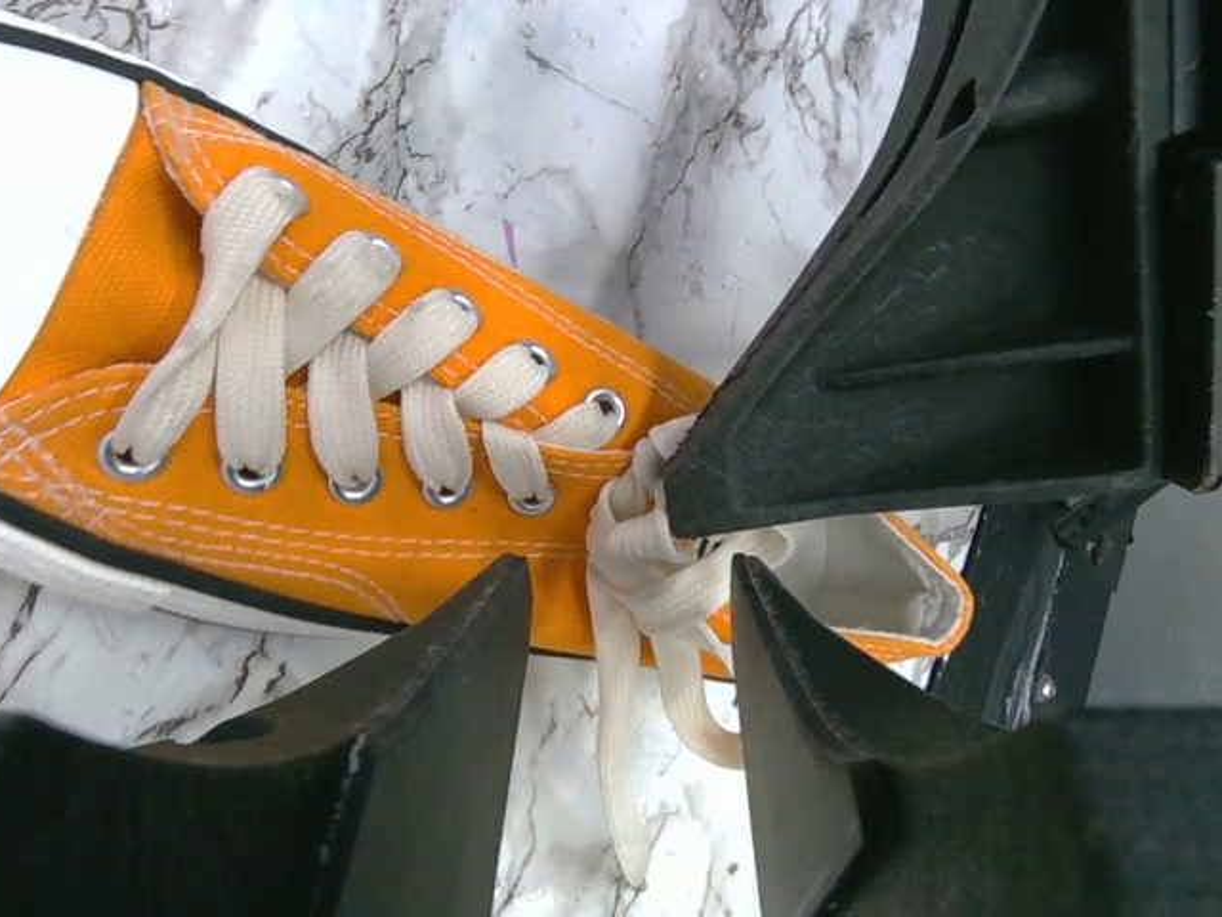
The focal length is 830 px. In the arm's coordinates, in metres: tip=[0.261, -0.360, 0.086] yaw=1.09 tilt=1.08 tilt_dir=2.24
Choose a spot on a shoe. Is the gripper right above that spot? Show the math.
Shoe: at (224, 402)
Where the gripper would land: (559, 567)
Offset right in the picture ≈ -0.063 m
Offset up in the picture ≈ 0.028 m
Picture right, in the arm's axes = (cos(yaw), sin(yaw)) = (cos(1.09), sin(1.09)) = (0.462, 0.887)
Picture up, in the arm's axes = (-sin(yaw), cos(yaw)) = (-0.887, 0.462)
Move = offset right · picture right + offset up · picture up = -0.063 · (0.462, 0.887) + 0.028 · (-0.887, 0.462) = (-0.054, -0.043) m
New position = tip + move = (0.261, -0.360) + (-0.054, -0.043) = (0.207, -0.403) m
Distance to move = √((-0.054)² + (-0.043)²) = 0.069 m
Lined up (within 0.02 m)? 0.069 ≥ 0.02, so no
